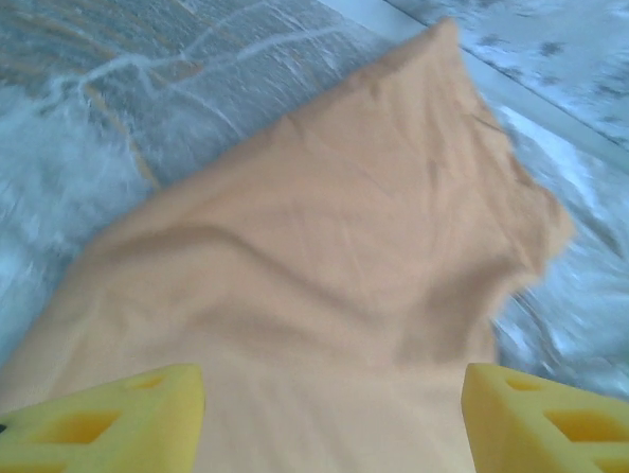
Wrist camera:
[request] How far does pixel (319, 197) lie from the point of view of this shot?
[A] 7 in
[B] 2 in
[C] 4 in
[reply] [A] 7 in
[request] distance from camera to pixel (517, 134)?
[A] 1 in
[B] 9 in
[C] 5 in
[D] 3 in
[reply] [B] 9 in
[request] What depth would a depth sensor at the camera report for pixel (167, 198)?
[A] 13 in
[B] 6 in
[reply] [B] 6 in
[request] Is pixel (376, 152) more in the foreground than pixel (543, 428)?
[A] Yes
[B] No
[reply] [B] No
